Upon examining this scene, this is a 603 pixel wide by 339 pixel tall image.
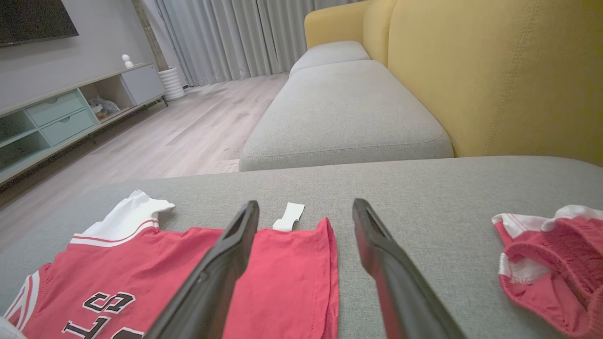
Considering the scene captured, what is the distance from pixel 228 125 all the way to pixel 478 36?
1694 millimetres

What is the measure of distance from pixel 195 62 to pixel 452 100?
3.786 meters

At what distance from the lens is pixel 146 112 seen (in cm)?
270.0

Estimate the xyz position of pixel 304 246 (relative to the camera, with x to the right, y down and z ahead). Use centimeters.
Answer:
(0.3, 6.5, 26.2)

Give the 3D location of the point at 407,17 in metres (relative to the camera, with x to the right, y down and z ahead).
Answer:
(0.432, -0.701, 0.928)

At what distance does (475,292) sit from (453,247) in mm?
50

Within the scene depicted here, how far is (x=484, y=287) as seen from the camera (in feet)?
0.684

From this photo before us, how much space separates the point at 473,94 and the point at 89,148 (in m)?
2.697

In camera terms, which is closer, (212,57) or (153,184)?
(153,184)

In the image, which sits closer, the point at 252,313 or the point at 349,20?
the point at 252,313

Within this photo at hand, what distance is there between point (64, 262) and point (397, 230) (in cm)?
43.6

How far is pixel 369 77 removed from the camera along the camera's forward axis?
3.126 feet

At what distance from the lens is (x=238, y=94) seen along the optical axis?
264.5cm

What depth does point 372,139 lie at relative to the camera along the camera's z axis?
55.9 cm

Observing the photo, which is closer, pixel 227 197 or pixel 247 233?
pixel 247 233

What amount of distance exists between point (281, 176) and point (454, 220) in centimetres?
27.9

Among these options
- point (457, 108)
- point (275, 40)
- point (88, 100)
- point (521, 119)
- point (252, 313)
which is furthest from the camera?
point (275, 40)

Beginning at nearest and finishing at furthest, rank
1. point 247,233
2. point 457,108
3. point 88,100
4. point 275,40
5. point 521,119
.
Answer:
point 247,233
point 521,119
point 457,108
point 88,100
point 275,40

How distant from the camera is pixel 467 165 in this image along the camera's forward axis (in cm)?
38.3

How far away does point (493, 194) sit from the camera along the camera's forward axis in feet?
1.006

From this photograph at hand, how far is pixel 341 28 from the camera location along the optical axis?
91.99 inches

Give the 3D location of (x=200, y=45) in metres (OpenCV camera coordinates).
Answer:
(-1.428, -2.037, 3.248)

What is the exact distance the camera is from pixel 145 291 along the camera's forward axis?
258 millimetres
